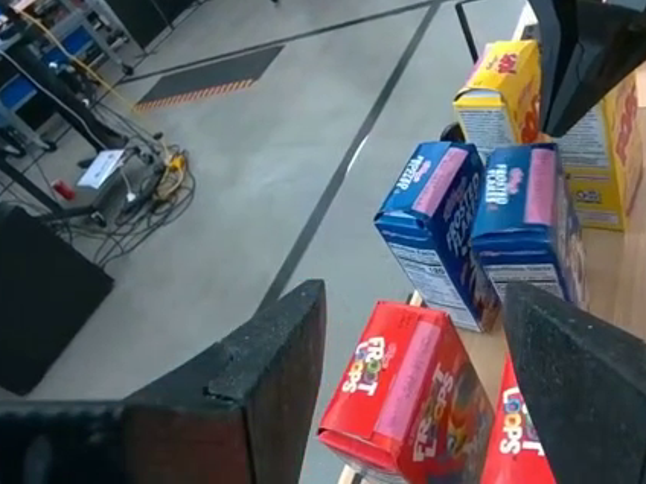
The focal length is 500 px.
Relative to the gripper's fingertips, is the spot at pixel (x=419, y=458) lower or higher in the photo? Lower
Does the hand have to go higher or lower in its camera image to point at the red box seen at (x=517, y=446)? Down
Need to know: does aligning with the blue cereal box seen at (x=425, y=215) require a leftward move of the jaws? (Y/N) N
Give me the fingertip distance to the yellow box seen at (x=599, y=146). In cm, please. 25.0 cm
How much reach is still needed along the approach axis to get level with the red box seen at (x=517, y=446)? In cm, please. 4.2 cm
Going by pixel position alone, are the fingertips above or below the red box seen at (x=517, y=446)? Above
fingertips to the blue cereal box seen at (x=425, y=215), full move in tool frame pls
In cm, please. Right: 2.0 cm, down: 4.1 cm, forward: 16.7 cm
